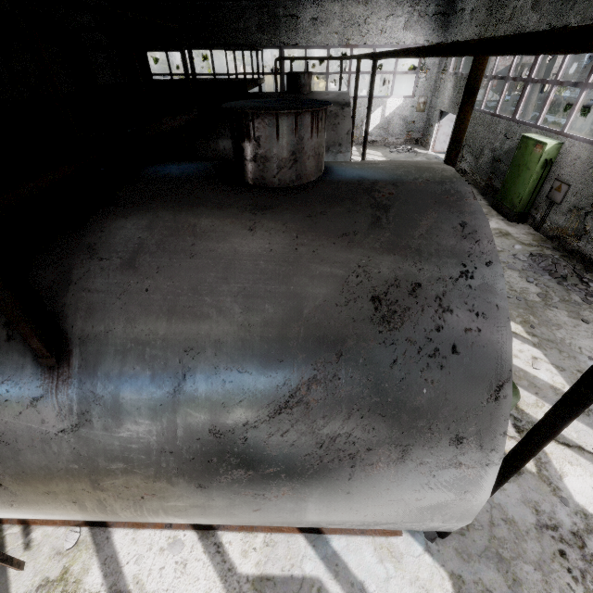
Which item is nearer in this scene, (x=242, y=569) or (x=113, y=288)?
(x=113, y=288)

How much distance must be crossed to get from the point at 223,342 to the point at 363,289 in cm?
87

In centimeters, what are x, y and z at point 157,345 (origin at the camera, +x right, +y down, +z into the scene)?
(-80, 28, 172)

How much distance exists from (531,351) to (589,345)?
49.2 inches

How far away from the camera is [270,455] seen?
5.82 ft

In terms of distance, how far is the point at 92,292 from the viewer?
5.82 ft

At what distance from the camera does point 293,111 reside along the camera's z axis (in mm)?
1828

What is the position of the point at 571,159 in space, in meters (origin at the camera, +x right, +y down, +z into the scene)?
(7.83, -3.90, 8.45)

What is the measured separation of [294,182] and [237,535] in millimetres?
3988

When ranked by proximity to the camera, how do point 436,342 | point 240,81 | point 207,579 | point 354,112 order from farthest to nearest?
1. point 354,112
2. point 240,81
3. point 207,579
4. point 436,342

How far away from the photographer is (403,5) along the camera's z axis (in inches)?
612

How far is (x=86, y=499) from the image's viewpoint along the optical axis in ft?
6.64

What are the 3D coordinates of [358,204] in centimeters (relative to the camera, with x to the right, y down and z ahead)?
(42, -62, 201)

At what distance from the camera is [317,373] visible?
1690mm

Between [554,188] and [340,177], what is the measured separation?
10289mm

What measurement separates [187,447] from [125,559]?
2.93 metres

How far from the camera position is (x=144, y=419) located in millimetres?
1746

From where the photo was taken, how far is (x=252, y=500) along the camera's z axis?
77.3 inches

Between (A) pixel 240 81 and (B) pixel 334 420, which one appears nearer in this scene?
(B) pixel 334 420

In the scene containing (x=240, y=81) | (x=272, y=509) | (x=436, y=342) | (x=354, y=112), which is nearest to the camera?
(x=436, y=342)

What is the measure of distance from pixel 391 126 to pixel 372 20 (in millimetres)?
5373

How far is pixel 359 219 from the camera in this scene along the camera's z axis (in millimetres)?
1921

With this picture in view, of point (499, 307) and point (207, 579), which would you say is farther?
point (207, 579)
